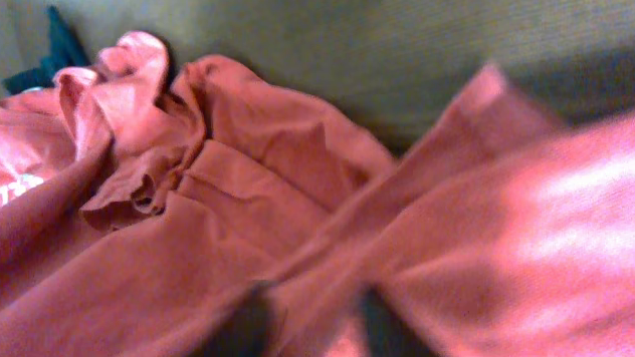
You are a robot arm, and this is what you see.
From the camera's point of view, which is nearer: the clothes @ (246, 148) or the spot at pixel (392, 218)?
The spot at pixel (392, 218).
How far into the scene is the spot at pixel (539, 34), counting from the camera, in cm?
10.4 cm.
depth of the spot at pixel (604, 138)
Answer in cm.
9.6 cm.
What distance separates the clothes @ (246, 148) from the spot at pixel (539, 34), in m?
0.153 m.
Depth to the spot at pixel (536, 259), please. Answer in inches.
4.1 in.
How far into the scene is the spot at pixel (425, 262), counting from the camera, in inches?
4.7 in.
